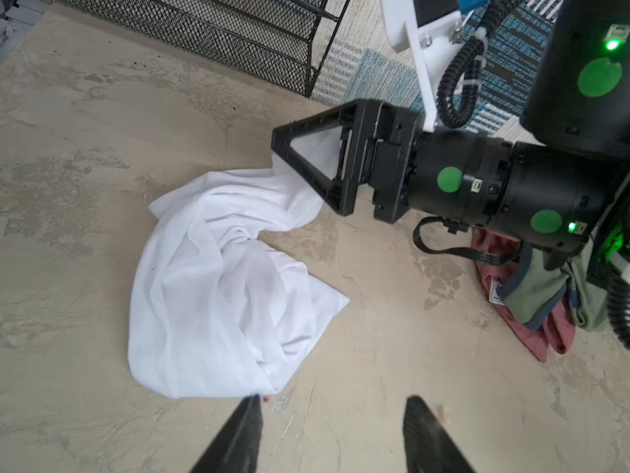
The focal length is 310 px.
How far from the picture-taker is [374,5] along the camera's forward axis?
46.3 centimetres

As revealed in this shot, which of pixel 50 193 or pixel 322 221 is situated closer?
pixel 50 193

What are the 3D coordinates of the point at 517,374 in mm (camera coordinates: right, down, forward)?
(301, 191, 441)

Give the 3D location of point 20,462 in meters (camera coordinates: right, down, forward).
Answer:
(-0.216, 0.156, 0.241)

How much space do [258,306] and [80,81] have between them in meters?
0.36

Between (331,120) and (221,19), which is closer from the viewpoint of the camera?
(331,120)

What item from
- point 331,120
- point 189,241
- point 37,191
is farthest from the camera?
point 37,191

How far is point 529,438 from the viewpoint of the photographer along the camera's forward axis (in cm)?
39.9

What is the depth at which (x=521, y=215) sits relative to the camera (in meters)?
0.18

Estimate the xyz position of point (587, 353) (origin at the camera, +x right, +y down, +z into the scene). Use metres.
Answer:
(0.483, 0.193, 0.518)

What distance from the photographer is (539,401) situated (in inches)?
17.02

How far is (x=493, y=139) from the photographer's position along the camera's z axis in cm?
19.1

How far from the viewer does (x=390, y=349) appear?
0.39 metres

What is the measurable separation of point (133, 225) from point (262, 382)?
0.21 m

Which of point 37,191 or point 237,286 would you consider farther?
point 37,191

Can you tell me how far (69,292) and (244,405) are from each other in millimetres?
296

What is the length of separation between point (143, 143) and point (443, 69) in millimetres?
357

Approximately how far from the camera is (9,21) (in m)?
0.43

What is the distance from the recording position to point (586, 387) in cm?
48.0

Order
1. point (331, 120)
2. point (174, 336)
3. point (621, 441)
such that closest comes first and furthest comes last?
point (331, 120) < point (174, 336) < point (621, 441)

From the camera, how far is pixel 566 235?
171mm

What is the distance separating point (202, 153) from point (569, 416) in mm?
639

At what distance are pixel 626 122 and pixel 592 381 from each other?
553 mm
